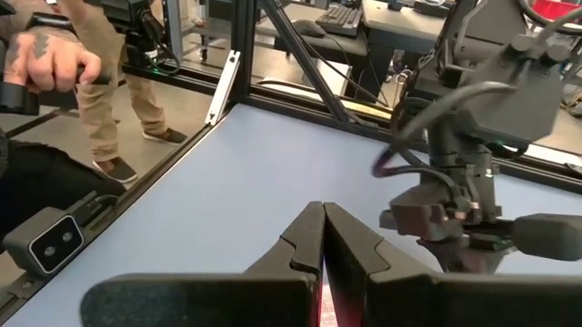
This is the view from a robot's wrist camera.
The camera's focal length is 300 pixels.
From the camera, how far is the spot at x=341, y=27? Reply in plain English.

1.057 m from the camera.

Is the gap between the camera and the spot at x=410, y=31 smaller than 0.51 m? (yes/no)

No

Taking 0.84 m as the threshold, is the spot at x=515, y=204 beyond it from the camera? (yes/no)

No

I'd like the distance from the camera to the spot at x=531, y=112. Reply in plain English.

0.210 m from the camera.

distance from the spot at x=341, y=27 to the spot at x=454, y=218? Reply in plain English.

It's about 0.981 m.

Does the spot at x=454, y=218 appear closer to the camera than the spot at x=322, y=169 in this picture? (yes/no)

Yes

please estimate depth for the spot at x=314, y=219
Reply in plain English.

Depth: 0.088 m.

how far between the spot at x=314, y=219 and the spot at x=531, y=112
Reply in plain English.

I'd say 0.213 m.

